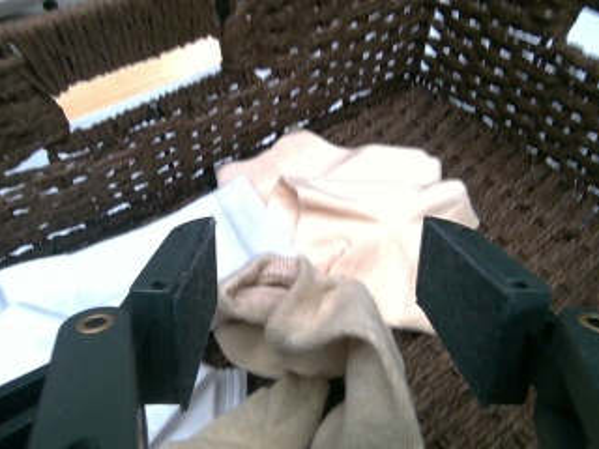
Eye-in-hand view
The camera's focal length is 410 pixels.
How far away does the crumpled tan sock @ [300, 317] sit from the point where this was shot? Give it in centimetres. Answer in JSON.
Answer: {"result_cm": 13.0}
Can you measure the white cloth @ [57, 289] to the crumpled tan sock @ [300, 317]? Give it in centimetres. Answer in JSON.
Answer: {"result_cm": 12.6}
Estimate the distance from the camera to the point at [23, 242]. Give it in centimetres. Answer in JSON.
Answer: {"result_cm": 19.0}
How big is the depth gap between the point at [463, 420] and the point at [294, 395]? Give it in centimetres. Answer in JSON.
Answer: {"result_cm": 2.6}
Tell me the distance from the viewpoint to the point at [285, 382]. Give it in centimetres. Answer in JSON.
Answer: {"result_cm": 14.5}
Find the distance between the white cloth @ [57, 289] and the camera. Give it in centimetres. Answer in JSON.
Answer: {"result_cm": 18.4}
